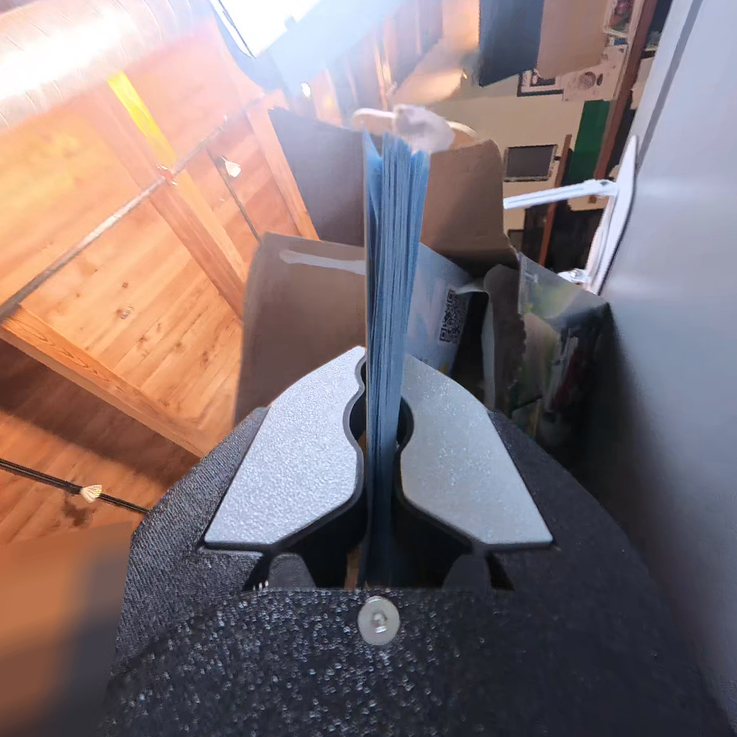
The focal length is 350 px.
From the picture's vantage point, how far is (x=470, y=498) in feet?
0.231

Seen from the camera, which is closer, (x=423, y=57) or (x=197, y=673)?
(x=197, y=673)

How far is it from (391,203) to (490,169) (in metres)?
0.115

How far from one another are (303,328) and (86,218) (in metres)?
2.777

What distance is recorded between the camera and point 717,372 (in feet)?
0.399

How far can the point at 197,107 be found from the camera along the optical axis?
270.1 centimetres

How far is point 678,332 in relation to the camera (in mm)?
162

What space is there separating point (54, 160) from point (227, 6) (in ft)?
7.892

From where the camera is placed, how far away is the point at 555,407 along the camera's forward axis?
26.4 centimetres

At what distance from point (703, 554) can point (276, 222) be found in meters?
4.099

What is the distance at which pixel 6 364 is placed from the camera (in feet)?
6.767

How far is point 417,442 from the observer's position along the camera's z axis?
84 mm

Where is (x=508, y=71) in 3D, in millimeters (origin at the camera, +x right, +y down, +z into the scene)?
(536, -1135, 1346)

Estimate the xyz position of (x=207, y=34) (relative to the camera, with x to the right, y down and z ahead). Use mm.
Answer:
(-1157, -2415, 2630)

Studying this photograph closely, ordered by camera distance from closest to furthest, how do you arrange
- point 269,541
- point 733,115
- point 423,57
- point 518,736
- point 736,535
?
point 518,736 → point 269,541 → point 736,535 → point 733,115 → point 423,57

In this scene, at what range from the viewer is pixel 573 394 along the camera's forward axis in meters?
0.286

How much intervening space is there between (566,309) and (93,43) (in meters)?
2.176

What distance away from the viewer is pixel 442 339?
17.9cm

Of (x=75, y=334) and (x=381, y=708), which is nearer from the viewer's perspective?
(x=381, y=708)

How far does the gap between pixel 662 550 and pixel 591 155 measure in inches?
76.89

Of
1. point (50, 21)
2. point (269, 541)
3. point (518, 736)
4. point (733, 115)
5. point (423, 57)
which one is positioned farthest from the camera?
point (423, 57)

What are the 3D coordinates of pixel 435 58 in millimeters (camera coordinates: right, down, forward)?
(871, -4019, 4599)
